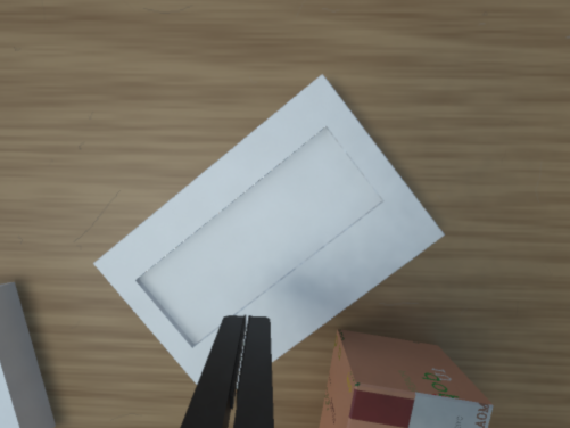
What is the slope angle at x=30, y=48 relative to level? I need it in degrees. 0 deg
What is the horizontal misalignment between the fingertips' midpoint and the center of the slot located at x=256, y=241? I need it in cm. 2 cm
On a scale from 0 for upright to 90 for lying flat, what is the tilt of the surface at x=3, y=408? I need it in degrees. 90 deg
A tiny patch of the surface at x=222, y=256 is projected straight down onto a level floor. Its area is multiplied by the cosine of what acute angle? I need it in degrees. 0 deg
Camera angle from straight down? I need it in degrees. 5 deg
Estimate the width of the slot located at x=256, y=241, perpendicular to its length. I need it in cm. 4 cm
